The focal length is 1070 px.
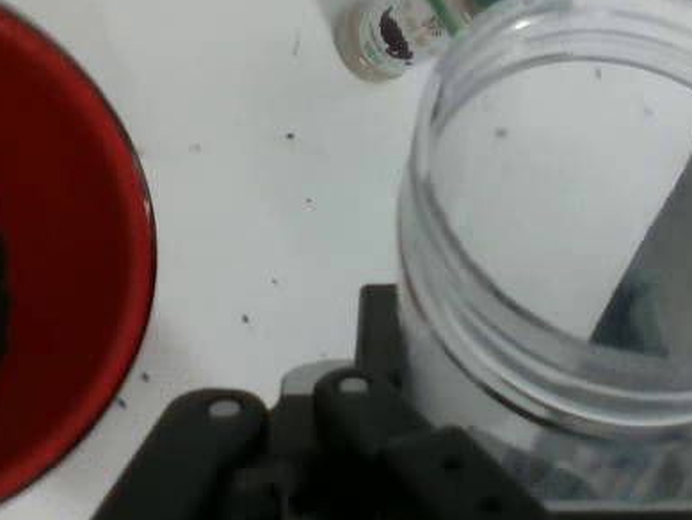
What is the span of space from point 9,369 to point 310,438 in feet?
0.713

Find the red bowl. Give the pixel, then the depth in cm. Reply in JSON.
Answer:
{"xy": [112, 321], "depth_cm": 32.5}

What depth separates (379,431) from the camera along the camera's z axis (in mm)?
132

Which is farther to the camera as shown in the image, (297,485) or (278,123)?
(278,123)

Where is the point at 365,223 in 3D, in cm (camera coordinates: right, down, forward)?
(0.8, -1.6, 46.2)

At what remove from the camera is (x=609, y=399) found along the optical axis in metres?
0.145

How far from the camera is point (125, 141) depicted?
1.084ft

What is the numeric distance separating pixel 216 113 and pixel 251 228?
48mm

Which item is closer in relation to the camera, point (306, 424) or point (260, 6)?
point (306, 424)

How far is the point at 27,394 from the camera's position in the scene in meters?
0.326

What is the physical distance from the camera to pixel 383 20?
44.3 centimetres

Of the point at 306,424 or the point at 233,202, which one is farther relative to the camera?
the point at 233,202

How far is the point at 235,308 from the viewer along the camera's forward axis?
0.417 metres

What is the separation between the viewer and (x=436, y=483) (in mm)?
113

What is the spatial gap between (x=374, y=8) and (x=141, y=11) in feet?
0.322

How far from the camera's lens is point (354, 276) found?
0.455m

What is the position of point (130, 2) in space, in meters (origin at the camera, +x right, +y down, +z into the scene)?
(-0.082, -0.098, 0.409)

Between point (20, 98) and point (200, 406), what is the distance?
215mm
